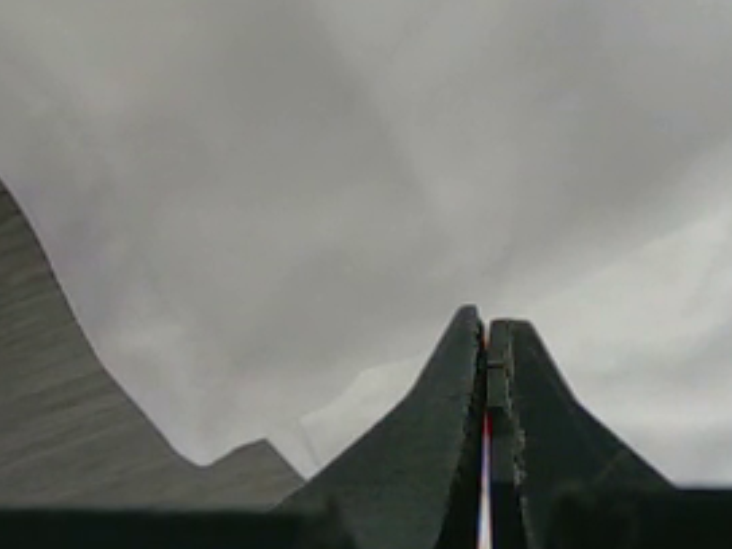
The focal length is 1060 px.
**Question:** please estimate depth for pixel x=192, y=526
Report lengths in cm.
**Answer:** ~4 cm

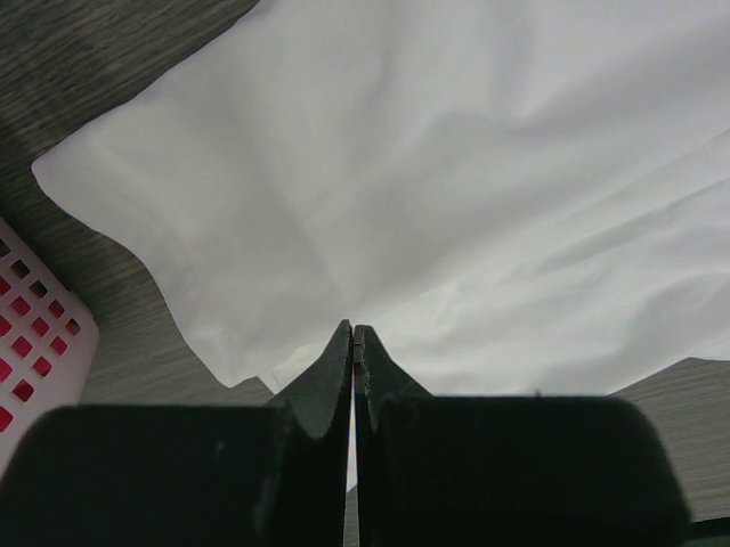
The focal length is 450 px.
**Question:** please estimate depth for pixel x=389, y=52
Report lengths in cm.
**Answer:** ~15 cm

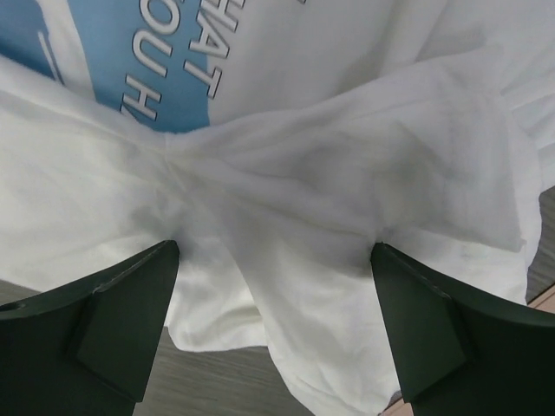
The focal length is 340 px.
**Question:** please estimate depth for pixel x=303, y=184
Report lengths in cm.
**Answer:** ~13 cm

